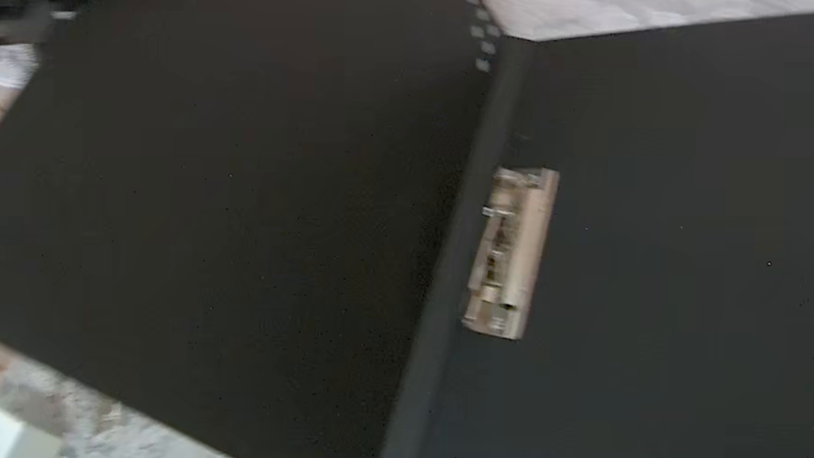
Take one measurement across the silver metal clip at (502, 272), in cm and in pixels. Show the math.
Physical span ≈ 9.7 cm
Edge pixels: (489, 333), (526, 170)
Apparent span = √((526 − 489)² + (333 − 170)²) = 167 px
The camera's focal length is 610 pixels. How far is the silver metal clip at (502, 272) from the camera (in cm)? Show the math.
Depth = focal length × physical span / apparent span = 610 × 9.7 / 167 = 35.4 cm
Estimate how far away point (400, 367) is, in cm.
33.9
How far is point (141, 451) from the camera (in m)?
0.407
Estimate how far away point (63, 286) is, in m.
0.203
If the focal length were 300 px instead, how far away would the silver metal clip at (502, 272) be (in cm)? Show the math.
Depth = focal length × physical span / apparent span = 300 × 9.7 / 167 = 17.4 cm
